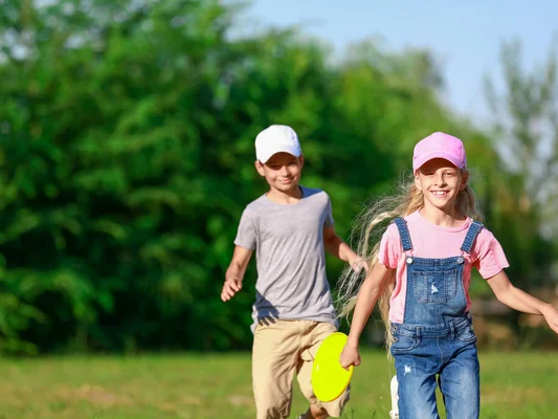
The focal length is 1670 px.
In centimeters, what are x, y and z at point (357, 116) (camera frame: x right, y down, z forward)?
(197, -233, 4208)

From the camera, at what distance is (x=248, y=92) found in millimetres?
37204

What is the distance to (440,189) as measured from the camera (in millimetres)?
7734

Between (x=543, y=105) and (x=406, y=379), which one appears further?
(x=543, y=105)

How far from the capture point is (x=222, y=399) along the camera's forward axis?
17.4 meters

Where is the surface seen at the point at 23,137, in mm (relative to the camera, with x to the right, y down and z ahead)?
(-4536, -1273, 29752)

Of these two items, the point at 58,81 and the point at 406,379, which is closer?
the point at 406,379

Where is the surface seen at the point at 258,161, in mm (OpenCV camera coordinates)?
(-130, -295, 10374)

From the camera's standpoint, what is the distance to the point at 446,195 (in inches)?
305

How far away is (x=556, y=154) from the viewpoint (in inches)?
2004

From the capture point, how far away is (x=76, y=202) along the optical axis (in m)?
31.9

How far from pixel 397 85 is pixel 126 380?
4243 centimetres

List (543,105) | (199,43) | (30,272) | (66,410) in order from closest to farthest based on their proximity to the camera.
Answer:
(66,410) → (30,272) → (199,43) → (543,105)

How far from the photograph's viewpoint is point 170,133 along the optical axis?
107ft

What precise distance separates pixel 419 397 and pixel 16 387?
12.7 meters

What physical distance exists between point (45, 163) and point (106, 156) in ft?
4.98

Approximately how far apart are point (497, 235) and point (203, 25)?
17884 mm

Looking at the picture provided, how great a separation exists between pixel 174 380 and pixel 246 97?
54.1ft

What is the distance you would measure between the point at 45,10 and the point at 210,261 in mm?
6198

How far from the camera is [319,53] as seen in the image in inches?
1619

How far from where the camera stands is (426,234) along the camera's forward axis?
7.74m

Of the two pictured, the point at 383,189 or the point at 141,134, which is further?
the point at 383,189

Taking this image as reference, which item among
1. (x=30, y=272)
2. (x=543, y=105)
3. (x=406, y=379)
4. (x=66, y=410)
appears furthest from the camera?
(x=543, y=105)
